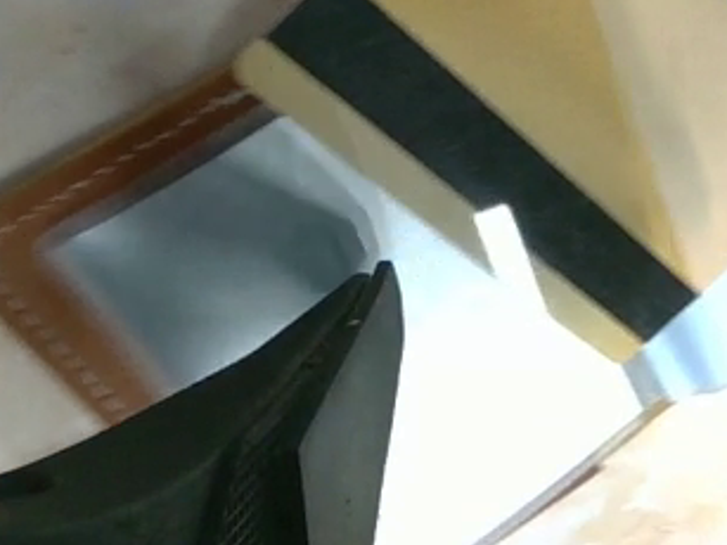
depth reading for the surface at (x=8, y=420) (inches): 6.1
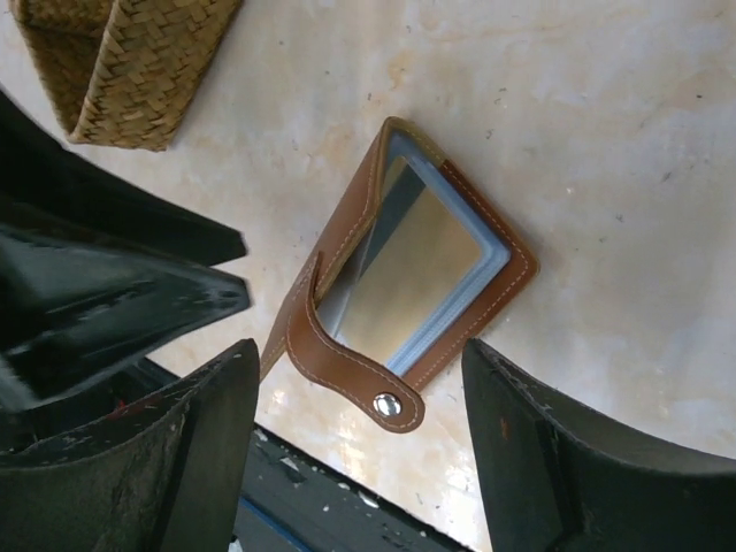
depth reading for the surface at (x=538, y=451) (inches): 3.3
